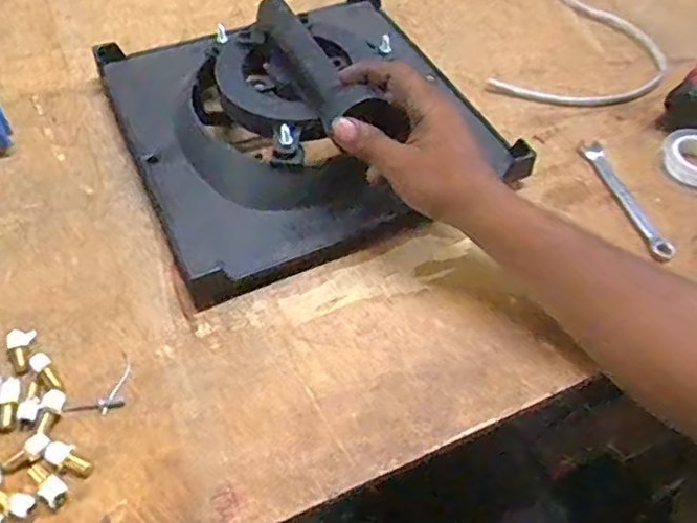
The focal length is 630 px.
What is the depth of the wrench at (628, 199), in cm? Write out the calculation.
Edges: (587, 145), (669, 260)
True span across the line of sight ≈ 11.8 cm
Span in pixels = √((669 - 587)² + (260 - 145)²) = 141 px
Depth = focal length · true span / span in pixels = 630 · 11.8 / 141 = 52.7 cm
